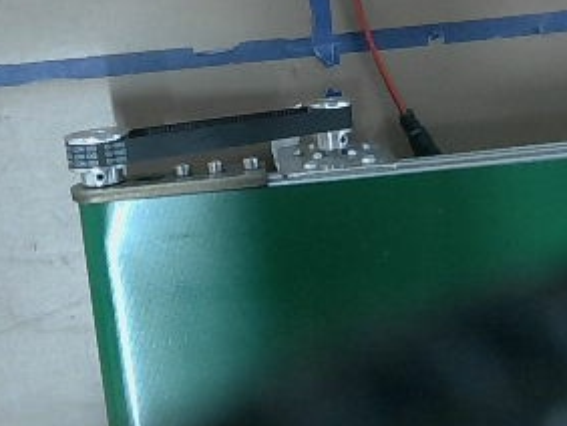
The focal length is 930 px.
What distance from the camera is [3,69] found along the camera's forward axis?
1.426 feet

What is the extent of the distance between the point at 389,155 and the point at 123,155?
0.127 m

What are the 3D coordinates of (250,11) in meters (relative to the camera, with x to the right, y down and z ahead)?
(-0.016, -0.095, 0.434)

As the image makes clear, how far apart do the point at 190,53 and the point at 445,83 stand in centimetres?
12.3

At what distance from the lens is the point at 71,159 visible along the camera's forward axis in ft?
1.242

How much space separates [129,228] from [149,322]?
0.136 ft

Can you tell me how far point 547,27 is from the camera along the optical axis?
17.43 inches

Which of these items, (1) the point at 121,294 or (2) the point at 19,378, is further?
(2) the point at 19,378

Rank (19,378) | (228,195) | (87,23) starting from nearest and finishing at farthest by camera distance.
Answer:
(228,195) < (87,23) < (19,378)

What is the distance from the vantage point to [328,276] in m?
0.392

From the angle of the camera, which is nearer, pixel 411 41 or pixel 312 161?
pixel 312 161

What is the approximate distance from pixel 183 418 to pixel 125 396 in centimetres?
2.7

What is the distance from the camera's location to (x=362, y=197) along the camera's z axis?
1.262 ft

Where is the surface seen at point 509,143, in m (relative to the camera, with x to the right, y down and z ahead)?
(0.110, -0.034, 0.456)

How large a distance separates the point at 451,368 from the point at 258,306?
0.264 meters

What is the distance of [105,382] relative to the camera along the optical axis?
0.403m

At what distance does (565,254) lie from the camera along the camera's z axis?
1.289 ft

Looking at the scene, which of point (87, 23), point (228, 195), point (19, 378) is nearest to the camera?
point (228, 195)

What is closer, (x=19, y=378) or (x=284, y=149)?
(x=284, y=149)

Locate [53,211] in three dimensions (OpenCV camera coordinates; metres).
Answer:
(-0.113, -0.001, 0.453)

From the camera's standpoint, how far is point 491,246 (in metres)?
0.391

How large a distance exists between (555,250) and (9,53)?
26.2 cm

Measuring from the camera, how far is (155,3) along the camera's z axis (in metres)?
0.431
